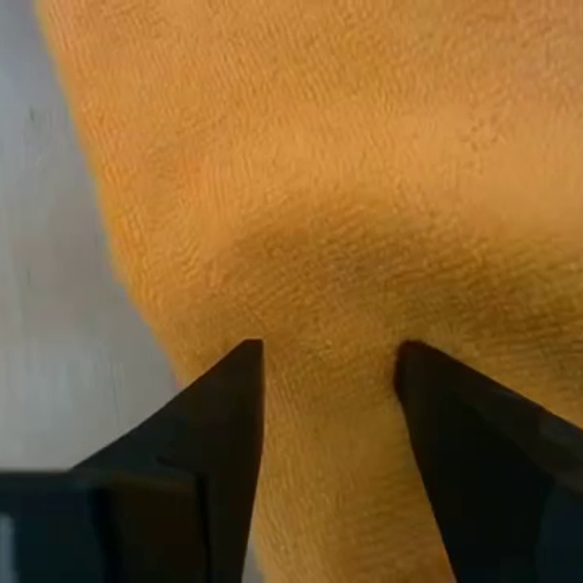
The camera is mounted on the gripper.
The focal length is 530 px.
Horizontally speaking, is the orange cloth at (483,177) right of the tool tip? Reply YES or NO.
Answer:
YES
